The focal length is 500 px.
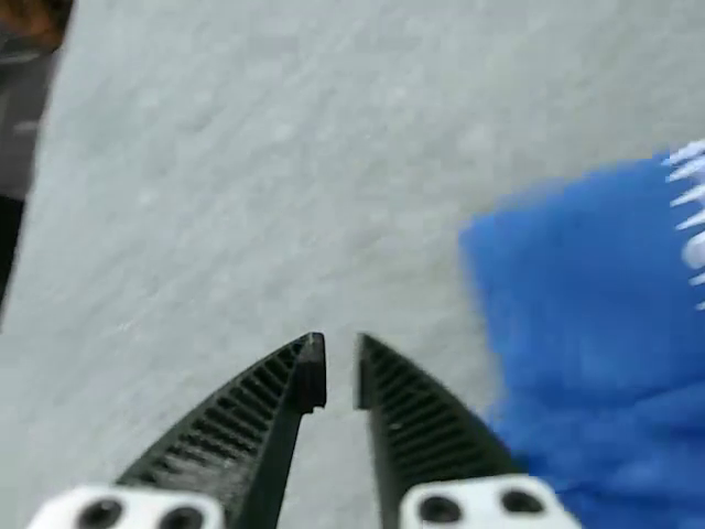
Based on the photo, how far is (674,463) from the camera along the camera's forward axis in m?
0.16

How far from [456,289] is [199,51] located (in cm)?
21.6

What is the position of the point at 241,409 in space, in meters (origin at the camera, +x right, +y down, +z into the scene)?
(-0.019, 0.029, 0.099)

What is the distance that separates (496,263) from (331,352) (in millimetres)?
89

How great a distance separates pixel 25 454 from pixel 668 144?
38.8cm

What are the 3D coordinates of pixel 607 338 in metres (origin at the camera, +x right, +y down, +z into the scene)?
(0.094, 0.028, 0.178)

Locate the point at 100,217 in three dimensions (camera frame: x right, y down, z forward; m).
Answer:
(-0.154, -0.027, 0.324)

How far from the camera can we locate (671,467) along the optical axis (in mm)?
164

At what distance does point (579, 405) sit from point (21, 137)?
186.1 cm

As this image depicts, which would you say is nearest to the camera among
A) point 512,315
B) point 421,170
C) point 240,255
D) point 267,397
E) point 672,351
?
point 267,397

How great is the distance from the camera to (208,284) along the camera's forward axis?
27.9cm

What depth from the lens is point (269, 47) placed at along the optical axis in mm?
286

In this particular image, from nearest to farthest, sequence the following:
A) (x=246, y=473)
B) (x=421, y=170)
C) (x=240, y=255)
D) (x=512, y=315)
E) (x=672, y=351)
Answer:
(x=246, y=473) < (x=672, y=351) < (x=512, y=315) < (x=421, y=170) < (x=240, y=255)

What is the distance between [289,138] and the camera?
271 millimetres

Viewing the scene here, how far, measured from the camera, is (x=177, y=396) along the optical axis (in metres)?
0.28

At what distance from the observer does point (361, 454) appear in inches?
8.88

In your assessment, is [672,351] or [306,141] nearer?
[672,351]

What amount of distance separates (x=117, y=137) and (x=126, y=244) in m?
0.07

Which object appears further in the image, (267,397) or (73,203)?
(73,203)

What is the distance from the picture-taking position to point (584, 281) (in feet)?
0.60

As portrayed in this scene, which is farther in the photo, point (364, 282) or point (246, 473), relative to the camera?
point (364, 282)

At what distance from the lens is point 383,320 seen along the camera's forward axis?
0.759 feet

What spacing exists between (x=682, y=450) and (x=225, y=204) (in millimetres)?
233
